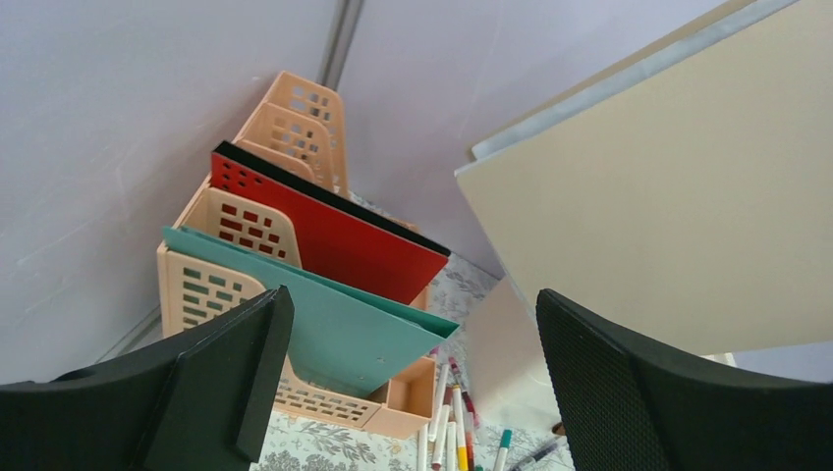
Operator: The green folder seen at <362, 334> won't move. To reach it, does the red folder seen at <360, 249> go up or down in the image?
a. down
b. up
Robot: a
Operator: What sideways direction in this view does the red folder seen at <360, 249> need to be moved for it to be in line with the gripper?
a. left
b. right
Robot: b
Operator: The green folder seen at <362, 334> right of hand?
a. No
b. Yes
Robot: a
